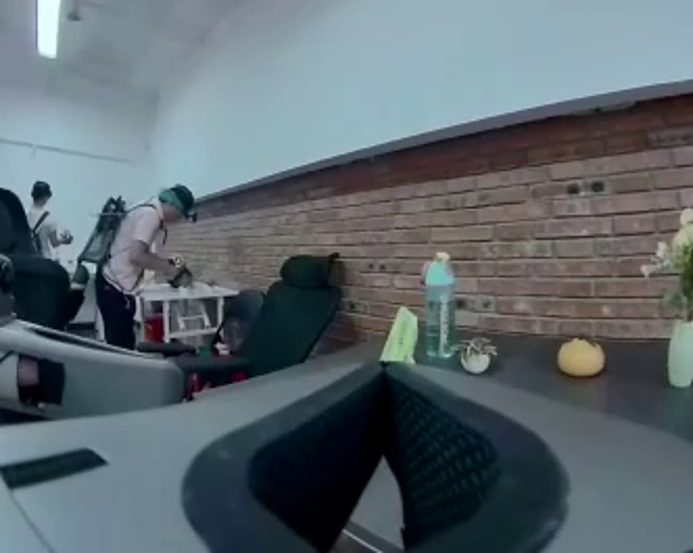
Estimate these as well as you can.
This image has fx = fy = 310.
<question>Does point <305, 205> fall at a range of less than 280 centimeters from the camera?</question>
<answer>Yes.</answer>
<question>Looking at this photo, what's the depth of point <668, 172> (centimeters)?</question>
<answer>Roughly 56.3 centimeters.</answer>
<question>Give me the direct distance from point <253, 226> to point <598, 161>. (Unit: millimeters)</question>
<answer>Roughly 1873 millimeters.</answer>
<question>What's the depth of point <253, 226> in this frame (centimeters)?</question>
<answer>Roughly 201.5 centimeters.</answer>
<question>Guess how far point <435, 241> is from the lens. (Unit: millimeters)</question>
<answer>Roughly 1114 millimeters.</answer>
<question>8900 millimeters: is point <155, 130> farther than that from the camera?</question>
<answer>No.</answer>
